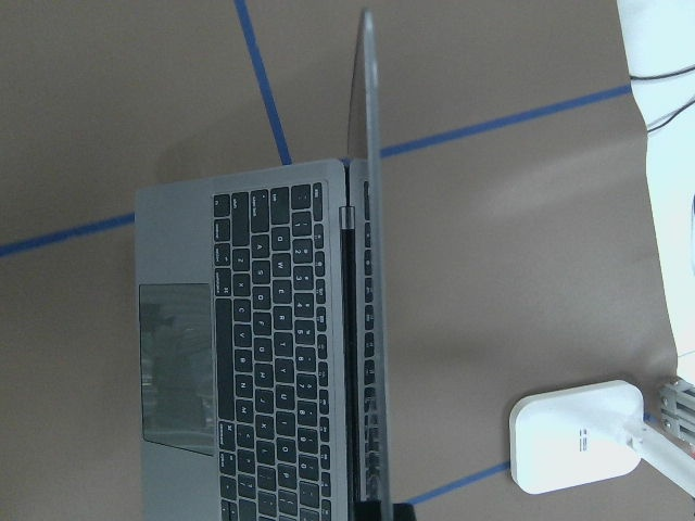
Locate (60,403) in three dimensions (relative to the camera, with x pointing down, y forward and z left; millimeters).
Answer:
(138, 492, 281)

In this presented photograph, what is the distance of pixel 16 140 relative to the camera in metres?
0.46

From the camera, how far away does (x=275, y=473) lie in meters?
0.32

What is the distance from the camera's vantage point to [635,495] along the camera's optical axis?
2.071 feet

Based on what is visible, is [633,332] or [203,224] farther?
[633,332]

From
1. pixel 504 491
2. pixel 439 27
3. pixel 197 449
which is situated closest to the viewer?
pixel 197 449

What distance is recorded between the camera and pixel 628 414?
0.59 metres

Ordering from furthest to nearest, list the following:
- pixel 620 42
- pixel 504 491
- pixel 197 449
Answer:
pixel 504 491 → pixel 620 42 → pixel 197 449

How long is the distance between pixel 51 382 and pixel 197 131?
281mm

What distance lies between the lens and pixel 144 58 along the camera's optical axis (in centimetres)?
46.7

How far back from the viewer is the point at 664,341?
611 millimetres

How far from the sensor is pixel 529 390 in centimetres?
58.5

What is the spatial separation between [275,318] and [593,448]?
1.531 feet

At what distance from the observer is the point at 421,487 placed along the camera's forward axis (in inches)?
22.68

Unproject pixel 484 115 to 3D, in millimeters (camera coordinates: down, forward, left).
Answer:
(-156, 534, -146)

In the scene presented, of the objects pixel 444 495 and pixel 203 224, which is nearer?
pixel 203 224

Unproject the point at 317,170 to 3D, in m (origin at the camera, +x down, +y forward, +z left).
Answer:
(-0.056, 0.305, 0.018)

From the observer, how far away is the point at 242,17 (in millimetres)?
478

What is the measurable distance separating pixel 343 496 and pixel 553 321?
0.39 meters

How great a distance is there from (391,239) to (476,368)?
7.04 inches

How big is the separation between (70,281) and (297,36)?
1.054 feet

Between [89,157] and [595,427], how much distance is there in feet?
2.02

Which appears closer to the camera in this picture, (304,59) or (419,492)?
(304,59)
